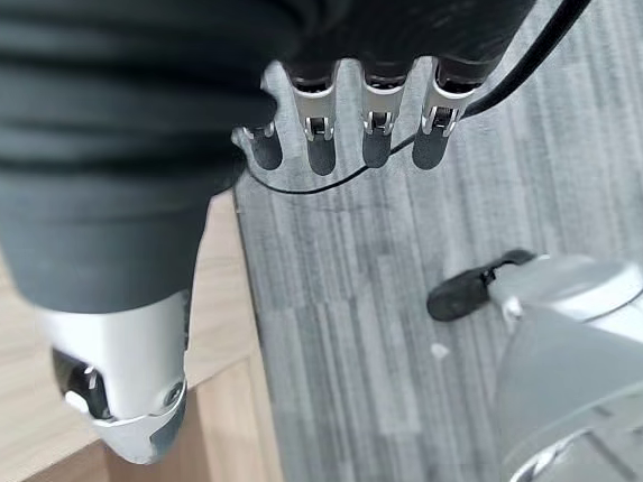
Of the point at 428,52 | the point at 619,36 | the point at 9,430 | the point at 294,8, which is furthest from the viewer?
the point at 619,36

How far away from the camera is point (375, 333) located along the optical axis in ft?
1.97

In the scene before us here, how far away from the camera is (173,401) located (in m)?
0.08

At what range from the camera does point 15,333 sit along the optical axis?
24.9cm

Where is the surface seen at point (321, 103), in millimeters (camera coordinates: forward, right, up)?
(152, 0, 58)

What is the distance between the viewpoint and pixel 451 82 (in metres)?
0.12

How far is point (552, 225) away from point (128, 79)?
23.80 inches

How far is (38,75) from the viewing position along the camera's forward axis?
41 mm

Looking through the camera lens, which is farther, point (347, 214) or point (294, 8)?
point (347, 214)

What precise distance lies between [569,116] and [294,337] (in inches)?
21.33

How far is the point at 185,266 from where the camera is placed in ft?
0.22

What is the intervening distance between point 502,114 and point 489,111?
0.02 meters

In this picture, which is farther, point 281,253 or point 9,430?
point 281,253

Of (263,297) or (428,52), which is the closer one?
(428,52)

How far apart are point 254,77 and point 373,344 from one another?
58.5 centimetres

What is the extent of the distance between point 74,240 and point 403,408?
0.63 m

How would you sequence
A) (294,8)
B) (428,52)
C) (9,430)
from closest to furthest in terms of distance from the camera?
(294,8) → (428,52) → (9,430)

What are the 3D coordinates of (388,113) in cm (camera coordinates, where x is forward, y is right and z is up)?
(15.6, 2.9, 5.5)

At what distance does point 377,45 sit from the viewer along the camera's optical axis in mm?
77

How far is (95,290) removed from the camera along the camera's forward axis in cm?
5.6

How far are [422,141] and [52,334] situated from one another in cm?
15.1

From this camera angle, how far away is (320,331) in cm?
62.0

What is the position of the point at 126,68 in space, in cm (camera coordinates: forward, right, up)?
(4.4, -2.5, 2.2)
